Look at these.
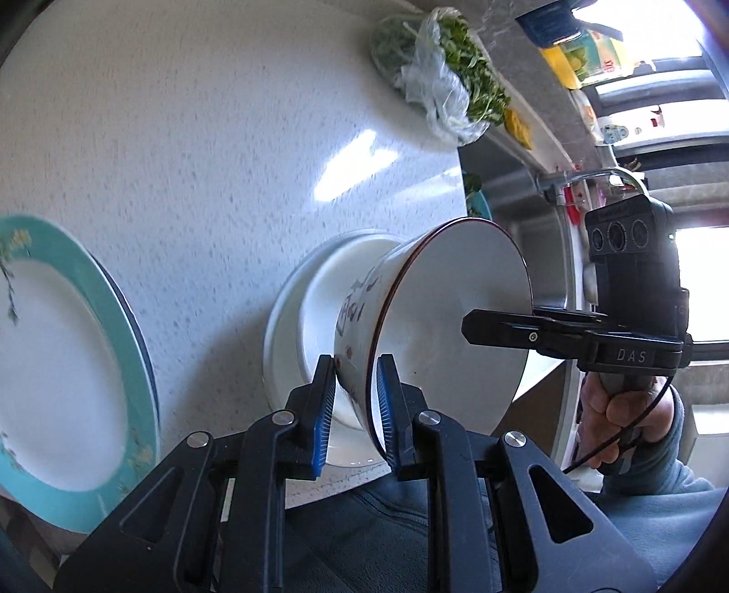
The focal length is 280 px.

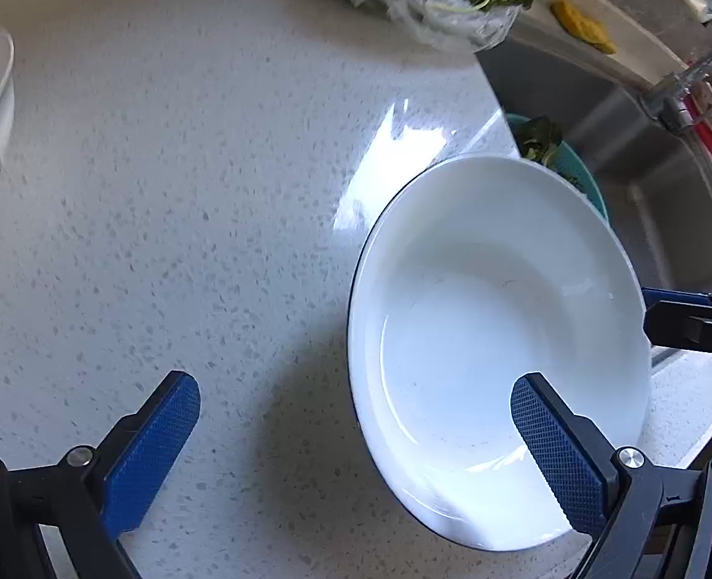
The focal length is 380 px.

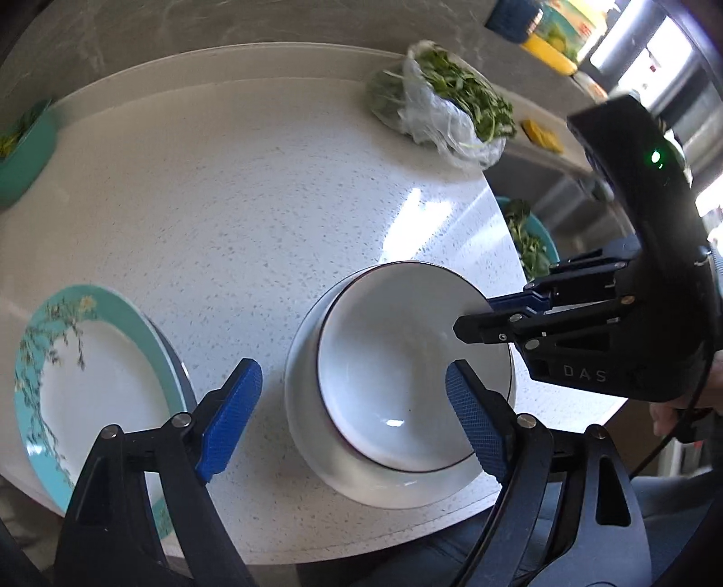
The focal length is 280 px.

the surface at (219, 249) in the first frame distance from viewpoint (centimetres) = 20
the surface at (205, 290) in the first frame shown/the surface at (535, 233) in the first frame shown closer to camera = surface at (205, 290) in the first frame shown
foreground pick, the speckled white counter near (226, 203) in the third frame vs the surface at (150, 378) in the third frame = surface at (150, 378) in the third frame
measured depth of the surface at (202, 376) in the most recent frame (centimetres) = 20
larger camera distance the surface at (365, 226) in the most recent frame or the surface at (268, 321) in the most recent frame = surface at (365, 226) in the most recent frame
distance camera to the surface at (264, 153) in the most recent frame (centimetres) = 29
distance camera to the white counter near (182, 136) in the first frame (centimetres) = 17
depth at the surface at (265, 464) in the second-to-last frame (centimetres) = 17
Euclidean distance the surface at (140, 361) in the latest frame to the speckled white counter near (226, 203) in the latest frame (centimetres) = 18
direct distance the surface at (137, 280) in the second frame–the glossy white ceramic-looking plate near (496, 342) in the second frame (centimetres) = 19
